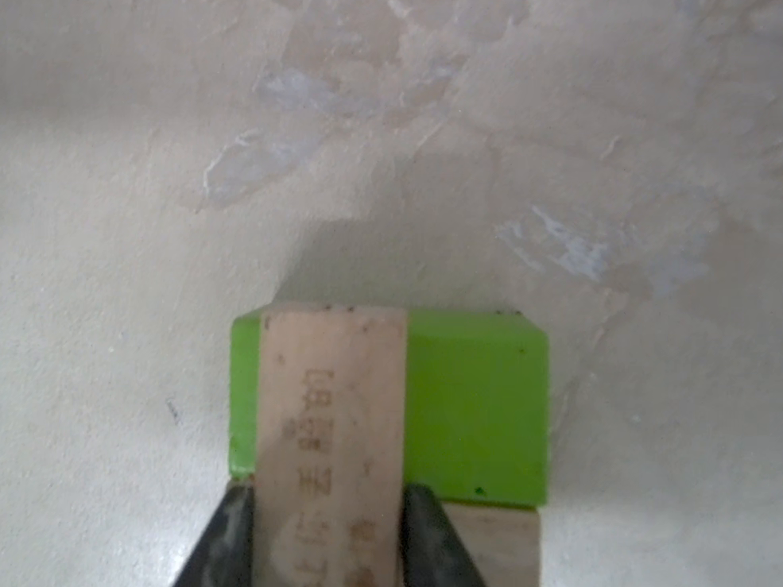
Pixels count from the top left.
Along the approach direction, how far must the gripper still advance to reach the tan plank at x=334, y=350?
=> 8 mm
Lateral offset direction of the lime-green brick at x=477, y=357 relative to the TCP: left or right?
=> Right
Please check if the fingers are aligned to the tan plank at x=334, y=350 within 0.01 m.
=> No
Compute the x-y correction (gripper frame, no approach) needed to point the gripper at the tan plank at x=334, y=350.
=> 2 mm right, then 30 mm up
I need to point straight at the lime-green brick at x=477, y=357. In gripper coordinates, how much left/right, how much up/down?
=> 28 mm right, then 22 mm up
